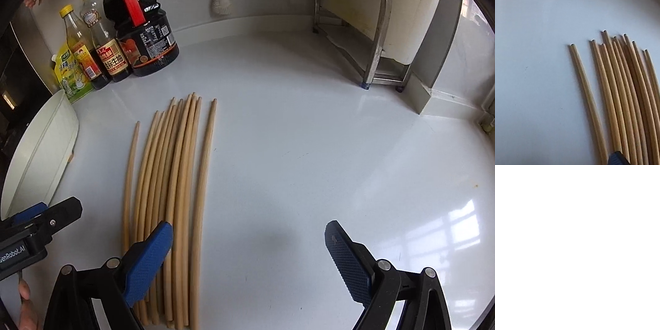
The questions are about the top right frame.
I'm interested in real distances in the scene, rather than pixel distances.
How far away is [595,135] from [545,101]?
0.06 m

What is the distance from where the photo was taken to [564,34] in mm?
229

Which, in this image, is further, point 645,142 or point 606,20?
point 606,20

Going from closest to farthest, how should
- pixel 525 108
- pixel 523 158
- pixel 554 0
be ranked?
pixel 523 158, pixel 525 108, pixel 554 0

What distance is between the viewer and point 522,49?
0.20 m

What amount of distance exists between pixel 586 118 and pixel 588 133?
1.5 centimetres

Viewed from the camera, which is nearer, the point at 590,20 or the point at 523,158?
the point at 523,158

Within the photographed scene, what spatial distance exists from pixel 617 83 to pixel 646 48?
0.09m

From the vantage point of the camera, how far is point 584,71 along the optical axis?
20.5cm

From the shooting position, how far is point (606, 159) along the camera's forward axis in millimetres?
164

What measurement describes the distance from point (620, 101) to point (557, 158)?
8.9cm

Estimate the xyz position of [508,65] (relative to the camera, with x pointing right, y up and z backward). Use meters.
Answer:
(-0.069, 0.018, -0.185)

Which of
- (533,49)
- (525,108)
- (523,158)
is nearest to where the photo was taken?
(523,158)

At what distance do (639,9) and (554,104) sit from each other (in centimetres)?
24.8

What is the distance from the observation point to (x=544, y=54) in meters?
0.20

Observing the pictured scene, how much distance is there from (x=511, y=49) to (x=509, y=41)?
0.01 meters

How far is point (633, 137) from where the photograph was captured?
18.2 centimetres

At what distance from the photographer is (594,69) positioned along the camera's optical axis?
0.704 feet

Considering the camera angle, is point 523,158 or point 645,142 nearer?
point 523,158

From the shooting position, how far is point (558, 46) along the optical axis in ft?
0.71

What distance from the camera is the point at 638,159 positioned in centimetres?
17.2

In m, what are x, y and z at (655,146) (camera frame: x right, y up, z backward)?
(0.082, -0.062, -0.178)

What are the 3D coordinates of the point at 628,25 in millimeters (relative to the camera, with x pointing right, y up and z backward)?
(81, 86, -280)
